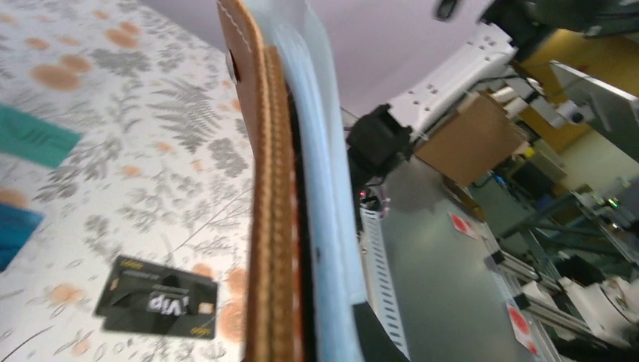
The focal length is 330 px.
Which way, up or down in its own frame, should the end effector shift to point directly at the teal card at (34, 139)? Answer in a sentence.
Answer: Shift down.
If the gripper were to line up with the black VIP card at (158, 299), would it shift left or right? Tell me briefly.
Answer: Left, that's it.
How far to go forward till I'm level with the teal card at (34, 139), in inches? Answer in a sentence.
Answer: It's 8.2 in.
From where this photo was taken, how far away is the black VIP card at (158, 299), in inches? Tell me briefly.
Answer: Looks like 10.7 in.
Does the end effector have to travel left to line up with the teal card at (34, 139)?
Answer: yes
